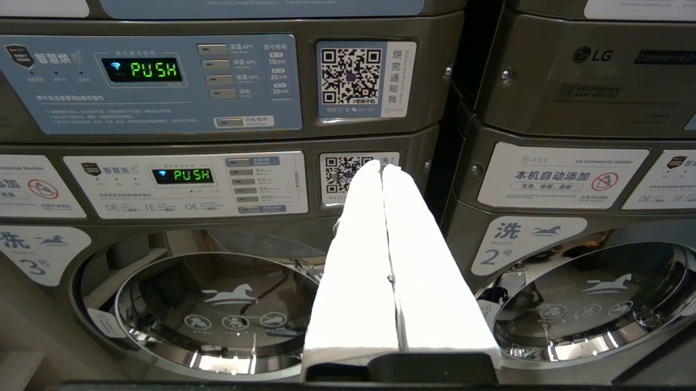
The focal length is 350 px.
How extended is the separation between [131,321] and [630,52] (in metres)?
0.879

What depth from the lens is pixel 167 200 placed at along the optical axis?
18.15 inches

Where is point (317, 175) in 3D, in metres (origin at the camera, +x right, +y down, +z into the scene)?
(-0.040, -0.029, 0.457)

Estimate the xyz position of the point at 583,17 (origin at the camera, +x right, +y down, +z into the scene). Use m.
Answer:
(0.225, -0.174, 0.339)

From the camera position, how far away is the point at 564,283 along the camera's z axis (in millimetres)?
678

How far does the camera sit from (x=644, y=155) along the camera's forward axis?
1.473 feet

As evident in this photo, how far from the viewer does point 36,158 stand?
418 mm

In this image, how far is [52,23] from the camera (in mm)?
314

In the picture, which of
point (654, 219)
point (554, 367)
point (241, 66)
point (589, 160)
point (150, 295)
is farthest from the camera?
point (554, 367)

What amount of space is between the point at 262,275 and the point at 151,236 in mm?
191

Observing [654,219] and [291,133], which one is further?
[654,219]

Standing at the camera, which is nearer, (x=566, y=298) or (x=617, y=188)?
(x=617, y=188)

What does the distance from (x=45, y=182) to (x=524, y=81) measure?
59.2 cm

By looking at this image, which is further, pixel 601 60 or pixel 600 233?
pixel 600 233

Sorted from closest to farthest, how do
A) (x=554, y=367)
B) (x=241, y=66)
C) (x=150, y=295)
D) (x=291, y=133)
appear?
1. (x=241, y=66)
2. (x=291, y=133)
3. (x=150, y=295)
4. (x=554, y=367)

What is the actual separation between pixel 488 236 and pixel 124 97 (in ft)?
1.703

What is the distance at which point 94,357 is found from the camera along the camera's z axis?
0.809 meters

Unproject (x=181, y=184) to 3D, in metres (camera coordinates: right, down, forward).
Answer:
(-0.210, -0.017, 0.445)

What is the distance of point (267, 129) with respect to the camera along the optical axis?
0.400 m

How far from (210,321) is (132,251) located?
0.231m

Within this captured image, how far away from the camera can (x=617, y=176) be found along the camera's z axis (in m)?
0.473

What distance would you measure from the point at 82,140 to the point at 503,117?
0.491 meters

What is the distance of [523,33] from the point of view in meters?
0.367
